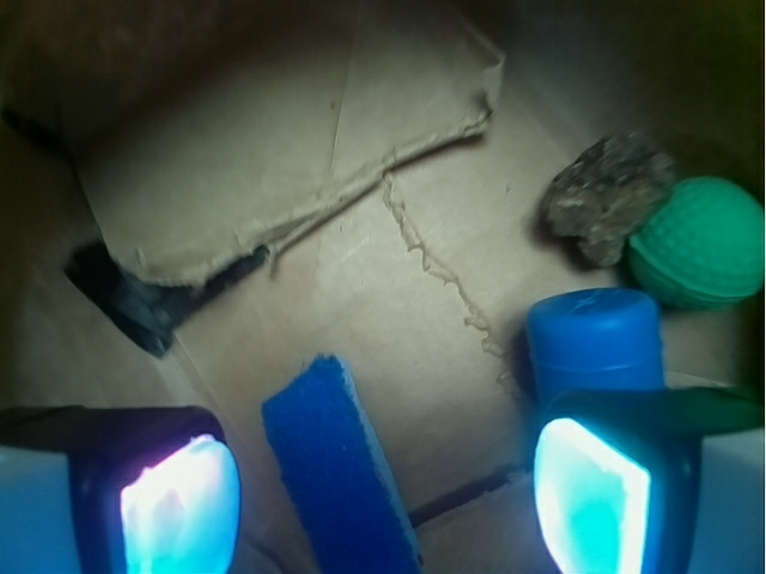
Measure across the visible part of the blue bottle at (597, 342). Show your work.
Actual span: about 3.4 cm
Edge pixels: (527, 353), (660, 334)
Span in pixels = sqrt((660 - 527)^2 + (353 - 334)^2) = 134 px
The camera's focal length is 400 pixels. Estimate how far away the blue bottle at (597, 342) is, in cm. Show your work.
Depth = focal length * actual span / span in pixels = 400 * 3.4 / 134 = 10.1 cm
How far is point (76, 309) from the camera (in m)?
0.13
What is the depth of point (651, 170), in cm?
10.9
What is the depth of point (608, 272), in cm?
13.2
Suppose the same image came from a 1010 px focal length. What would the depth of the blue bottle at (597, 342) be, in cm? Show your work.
Depth = focal length * actual span / span in pixels = 1010 * 3.4 / 134 = 25.6 cm
